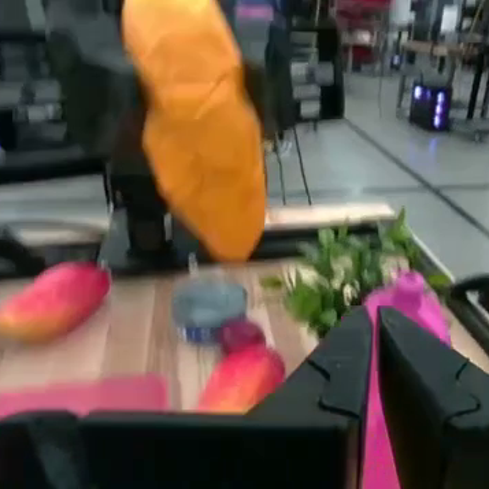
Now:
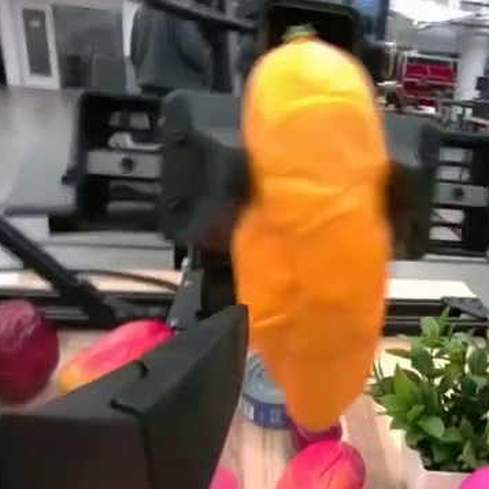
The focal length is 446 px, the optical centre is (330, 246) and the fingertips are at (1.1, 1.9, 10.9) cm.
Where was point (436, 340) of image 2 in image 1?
[333, 246]
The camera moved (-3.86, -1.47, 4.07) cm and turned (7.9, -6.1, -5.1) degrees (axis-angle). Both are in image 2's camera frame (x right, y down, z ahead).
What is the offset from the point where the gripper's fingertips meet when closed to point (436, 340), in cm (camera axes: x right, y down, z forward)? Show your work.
In image 1: (333, 246)
Lens distortion: small
With the camera's turn undone = (333, 246) rotated by (-7.9, 6.1, 5.1) degrees = (378, 310)
Shift in x = 378 - 436 = -58 px
Pixels from centre = 378 - 330 = 48 px
Depth = (focal length * move right - pixels from centre * move ahead) / shift = (446 * (-3.86) - 48 * 4.07) / (-58) = (-1721.56 - 195.36) / (-58) = -1916.92 / (-58) = 33.1 cm
Right of the camera = (x - centre x) * depth / focal length = (436 - 330) * 33.1 / 446 = 7.9 cm
Down from the camera = (y - centre y) * depth / focal length = (340 - 246) * 33.1 / 446 = 7.0 cm
From the fingertips = (right, down, depth) - fingertips = (7.9, 7.0, 33.1) - (1.1, 1.9, 10.9) = (6.8, 5.1, 22.2) cm
If I closed now, would that point be between the fingertips? no
